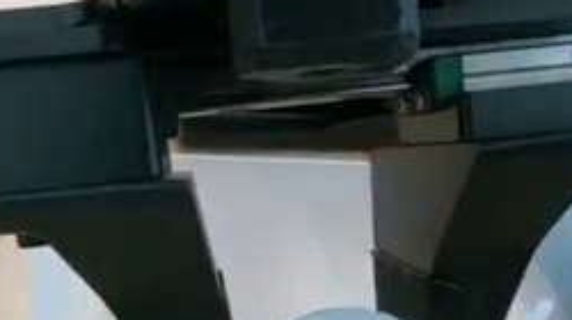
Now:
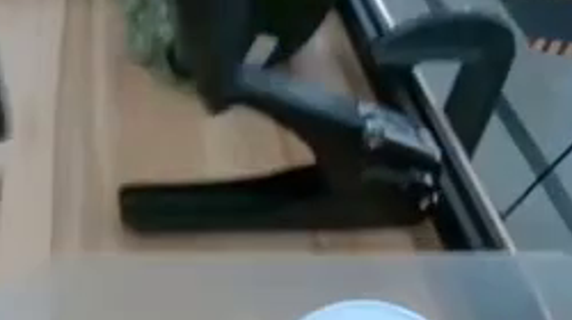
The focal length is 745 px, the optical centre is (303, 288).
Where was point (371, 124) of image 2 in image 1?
hidden
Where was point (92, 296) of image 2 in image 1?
hidden
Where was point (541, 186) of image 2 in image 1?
out of view
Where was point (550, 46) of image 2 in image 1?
out of view
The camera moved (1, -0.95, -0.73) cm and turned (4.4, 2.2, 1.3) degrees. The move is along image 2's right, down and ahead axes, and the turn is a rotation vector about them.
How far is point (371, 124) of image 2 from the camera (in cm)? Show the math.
Match in image 1: hidden, so can't triangulate
Depth by eye ≈ 31.3 cm
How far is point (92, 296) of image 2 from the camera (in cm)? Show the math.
Match in image 1: hidden, so can't triangulate
Depth by eye ≈ 19.8 cm
